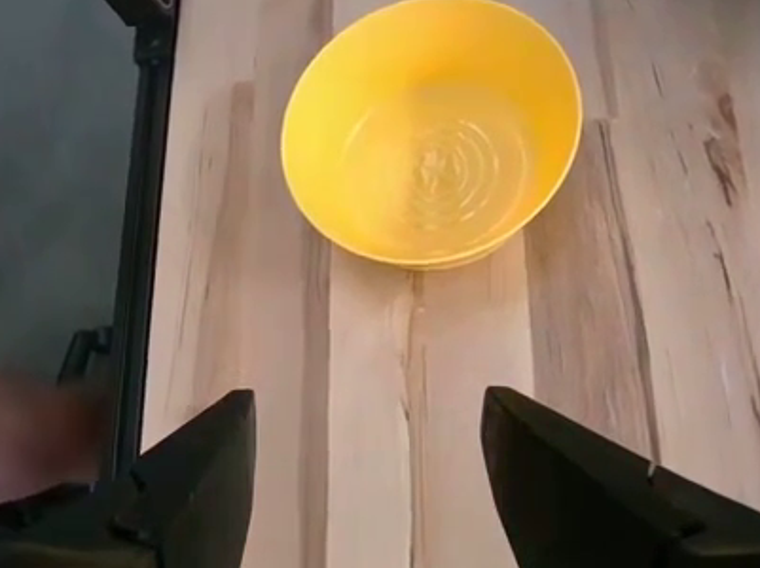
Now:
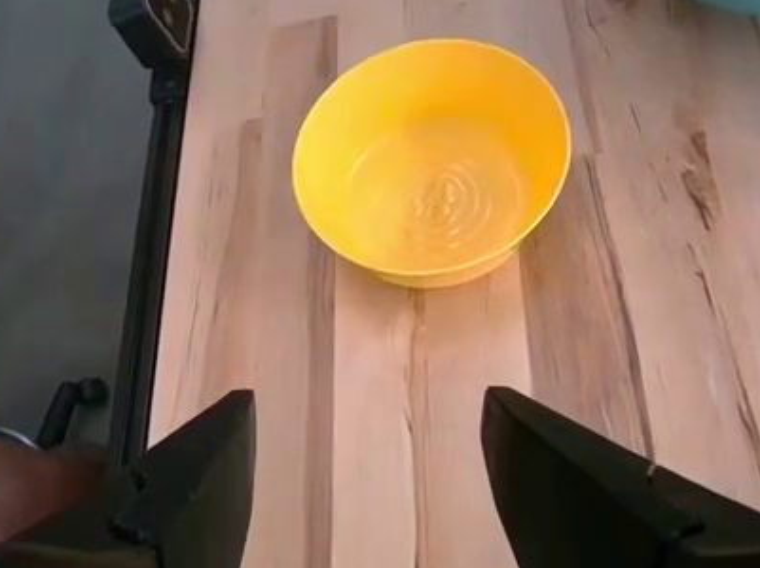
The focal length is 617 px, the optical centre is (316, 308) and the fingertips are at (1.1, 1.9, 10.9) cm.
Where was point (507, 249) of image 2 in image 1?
[511, 233]
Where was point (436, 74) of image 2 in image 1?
[439, 33]
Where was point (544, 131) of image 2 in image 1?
[554, 98]
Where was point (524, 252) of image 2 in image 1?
[529, 229]
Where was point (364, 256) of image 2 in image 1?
[358, 240]
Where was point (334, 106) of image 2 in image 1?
[326, 74]
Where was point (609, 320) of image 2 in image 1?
[618, 306]
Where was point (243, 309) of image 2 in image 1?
[235, 290]
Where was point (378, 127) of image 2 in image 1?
[376, 92]
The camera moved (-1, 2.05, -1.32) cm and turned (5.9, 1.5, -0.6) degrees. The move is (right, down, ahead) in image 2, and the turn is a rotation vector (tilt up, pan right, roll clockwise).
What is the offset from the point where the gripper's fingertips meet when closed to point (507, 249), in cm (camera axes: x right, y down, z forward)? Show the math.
In image 1: (511, 233)
Lens distortion: small
Without the rotation = (511, 233) rotated by (-5.9, -1.5, 0.6) degrees = (493, 299)
Shift in y = 299 - 249 = 50 px
Pixels from centre = 299 - 308 = -9 px
Depth = (focal length * move down - pixels from centre * move ahead) / shift = (617 * 2.05 - (-9) * (-1.32)) / 50 = (1264.85 - 11.88) / 50 = 1252.97 / 50 = 25.1 cm
Right of the camera = (x - centre x) * depth / focal length = (507 - 316) * 25.1 / 617 = 7.8 cm
Down from the camera = (y - centre y) * depth / focal length = (249 - 308) * 25.1 / 617 = -2.4 cm
Offset = (right, down, depth) - fingertips = (7.8, -2.4, 25.1) - (1.1, 1.9, 10.9) = (6.7, -4.3, 14.2) cm
Would closing now pinch that exact spot? no
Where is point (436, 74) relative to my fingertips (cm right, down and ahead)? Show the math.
In image 1: (439, 33)
Lens distortion: small
Without the rotation = (439, 33) rotated by (-5.9, -1.5, 0.6) degrees = (420, 108)
Shift in y = 108 - 74 = 34 px
Pixels from centre = 108 - 308 = -200 px
Depth = (focal length * move down - pixels from centre * move ahead) / shift = (617 * 2.05 - (-200) * (-1.32)) / 34 = (1264.85 - 264) / 34 = 1000.85 / 34 = 29.4 cm
Right of the camera = (x - centre x) * depth / focal length = (436 - 316) * 29.4 / 617 = 5.7 cm
Down from the camera = (y - centre y) * depth / focal length = (74 - 308) * 29.4 / 617 = -11.2 cm
Offset = (right, down, depth) - fingertips = (5.7, -11.2, 29.4) - (1.1, 1.9, 10.9) = (4.6, -13.1, 18.5) cm
Would closing now pinch that exact spot? no
